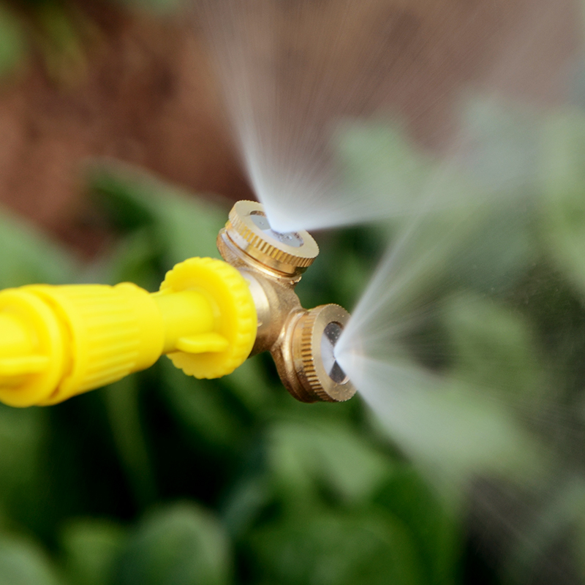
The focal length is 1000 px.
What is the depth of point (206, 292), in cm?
19.4
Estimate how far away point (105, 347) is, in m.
0.169
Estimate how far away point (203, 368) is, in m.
0.193
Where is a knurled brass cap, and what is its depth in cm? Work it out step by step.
Position in the image: (321, 354)
Edges: (317, 306), (325, 401)
Apparent size = √((325 − 317)² + (401 − 306)²) = 95 px
Actual size ≈ 1.9 cm
Depth = focal length × actual size / apparent size = 1000 × 1.9 / 95 = 20.0 cm
